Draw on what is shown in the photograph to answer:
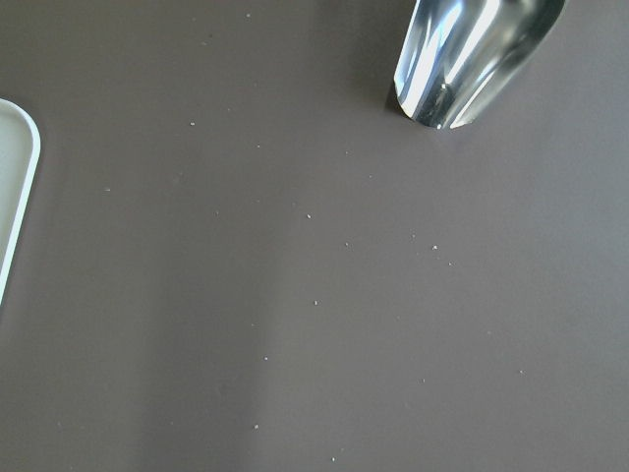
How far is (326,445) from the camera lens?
1.208 ft

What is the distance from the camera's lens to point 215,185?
1.190 feet

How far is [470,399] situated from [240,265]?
0.702 feet

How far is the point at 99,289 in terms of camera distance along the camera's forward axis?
0.37m

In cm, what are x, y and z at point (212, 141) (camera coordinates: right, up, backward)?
(-8.2, 7.4, -36.2)

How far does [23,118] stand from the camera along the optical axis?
35.7cm

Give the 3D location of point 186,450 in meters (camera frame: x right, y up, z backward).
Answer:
(-0.105, -0.176, -0.370)

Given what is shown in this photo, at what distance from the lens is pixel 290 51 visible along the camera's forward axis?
14.15 inches

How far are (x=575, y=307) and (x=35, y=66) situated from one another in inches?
18.58

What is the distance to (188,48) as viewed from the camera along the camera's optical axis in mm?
360

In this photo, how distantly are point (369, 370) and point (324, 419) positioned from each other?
0.05m

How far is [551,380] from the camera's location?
1.195 ft

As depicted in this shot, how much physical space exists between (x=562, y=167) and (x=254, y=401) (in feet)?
1.01

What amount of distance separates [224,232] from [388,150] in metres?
0.15

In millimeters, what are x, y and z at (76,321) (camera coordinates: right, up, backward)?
(-194, -70, -367)

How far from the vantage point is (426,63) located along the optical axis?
33.8 centimetres

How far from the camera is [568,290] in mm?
362

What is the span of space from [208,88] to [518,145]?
24.9 cm
